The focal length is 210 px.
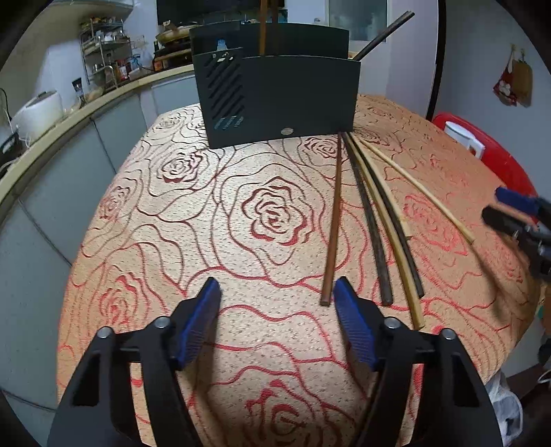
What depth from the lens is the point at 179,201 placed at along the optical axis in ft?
0.610

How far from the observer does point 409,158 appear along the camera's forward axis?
0.237 metres

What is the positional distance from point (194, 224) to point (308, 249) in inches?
3.64

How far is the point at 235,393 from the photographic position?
0.275ft

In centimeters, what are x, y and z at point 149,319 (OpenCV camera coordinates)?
(-8.0, 5.9, 11.0)

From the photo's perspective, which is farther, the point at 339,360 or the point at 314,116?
the point at 314,116

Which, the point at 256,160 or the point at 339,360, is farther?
the point at 256,160

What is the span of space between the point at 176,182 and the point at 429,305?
0.254m

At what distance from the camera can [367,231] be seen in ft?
0.504

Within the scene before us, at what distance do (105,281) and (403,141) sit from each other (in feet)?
1.353

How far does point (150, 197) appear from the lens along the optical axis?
193 millimetres

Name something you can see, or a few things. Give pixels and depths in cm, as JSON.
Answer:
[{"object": "rose-patterned tablecloth", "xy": [269, 213], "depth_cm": 17.0}, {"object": "black utensil holder", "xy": [279, 100], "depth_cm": 22.4}]

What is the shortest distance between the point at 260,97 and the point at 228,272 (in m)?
0.202

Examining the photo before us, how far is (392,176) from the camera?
8.06 inches

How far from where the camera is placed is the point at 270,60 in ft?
0.600

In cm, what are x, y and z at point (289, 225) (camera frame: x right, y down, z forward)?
(1.1, -0.2, 16.0)

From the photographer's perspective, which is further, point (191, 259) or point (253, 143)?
point (253, 143)

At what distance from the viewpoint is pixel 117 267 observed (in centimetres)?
13.6
